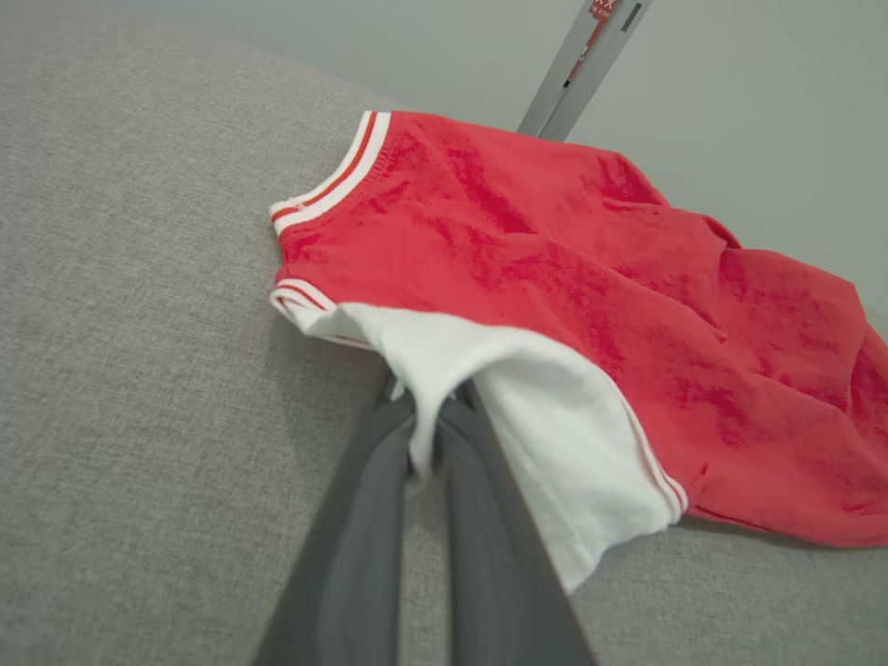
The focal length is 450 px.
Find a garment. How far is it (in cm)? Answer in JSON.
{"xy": [506, 232], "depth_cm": 24.9}
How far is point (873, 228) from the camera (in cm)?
79.1
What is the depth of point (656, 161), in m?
0.72
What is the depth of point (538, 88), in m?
0.65
